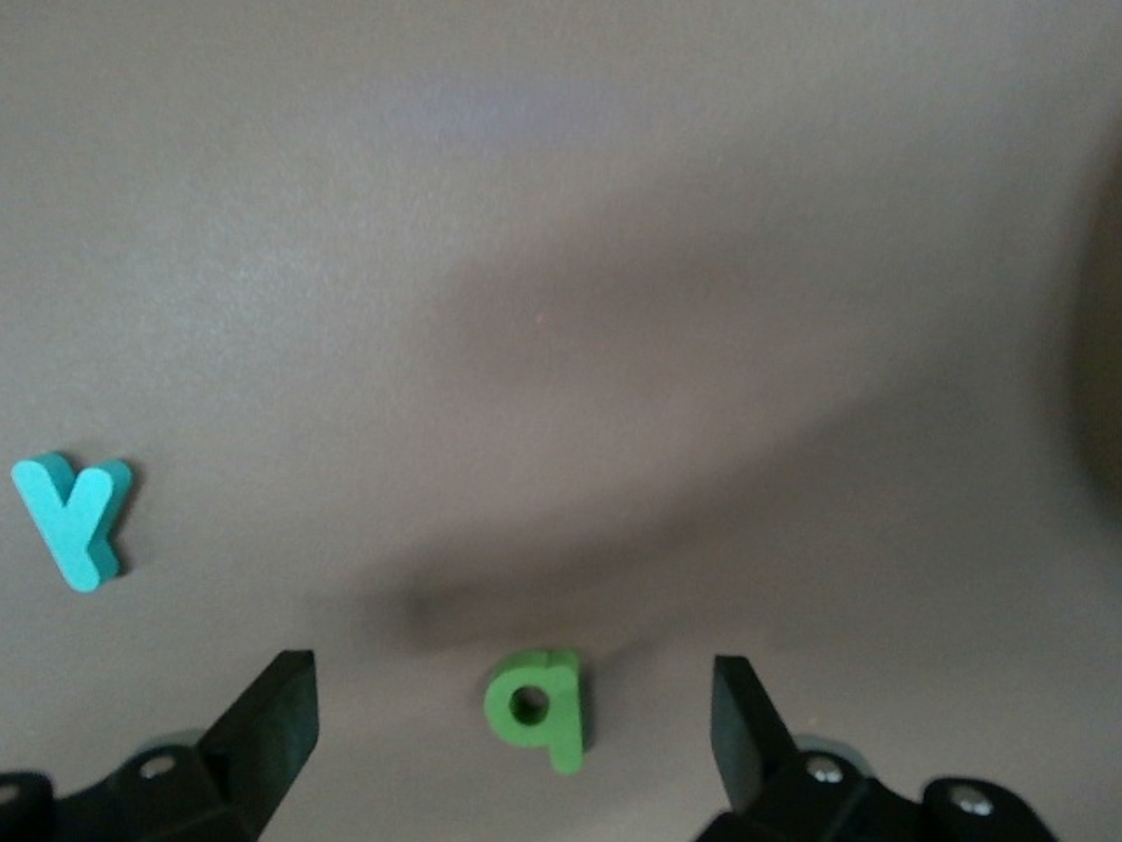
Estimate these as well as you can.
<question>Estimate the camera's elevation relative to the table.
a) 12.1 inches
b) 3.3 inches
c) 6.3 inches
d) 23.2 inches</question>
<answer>c)</answer>
